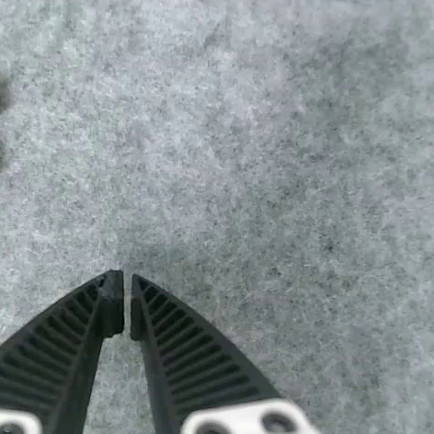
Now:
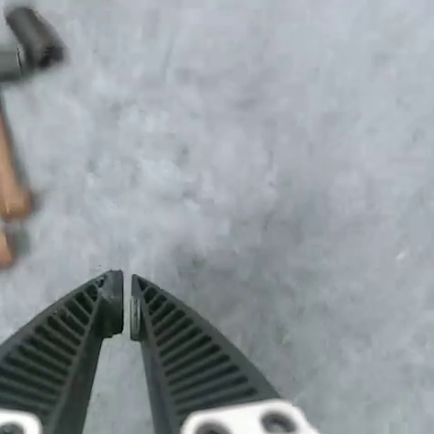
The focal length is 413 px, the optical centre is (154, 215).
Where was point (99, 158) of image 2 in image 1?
[77, 13]
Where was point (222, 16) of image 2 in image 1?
out of view
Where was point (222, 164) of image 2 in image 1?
out of view
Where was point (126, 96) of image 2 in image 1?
out of view
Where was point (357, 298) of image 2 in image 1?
out of view
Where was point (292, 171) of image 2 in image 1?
out of view
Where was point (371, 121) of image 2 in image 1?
out of view
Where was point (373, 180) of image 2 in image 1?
out of view
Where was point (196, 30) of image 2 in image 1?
out of view
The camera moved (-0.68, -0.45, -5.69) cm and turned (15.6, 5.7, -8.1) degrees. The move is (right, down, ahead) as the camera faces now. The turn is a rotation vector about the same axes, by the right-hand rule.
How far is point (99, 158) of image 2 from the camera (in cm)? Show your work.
Match in image 1: (77, 13)
Lens distortion: small
Without the rotation = (77, 13) rotated by (-15.6, -5.7, 8.1) degrees = (62, 125)
Parallax in x = 62 - 99 = -37 px
Pixels from centre = 62 - 154 = -92 px
Depth = (focal length × move right - pixels from centre × move ahead) / parallax = (413 × (-0.68) - (-92) × (-5.69)) / (-37) = (-280.84 - 523.48) / (-37) = -804.32 / (-37) = 21.7 cm
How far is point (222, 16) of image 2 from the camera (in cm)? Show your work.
Match in image 1: out of view, so can't triangulate
Depth by eye ≈ 26.6 cm
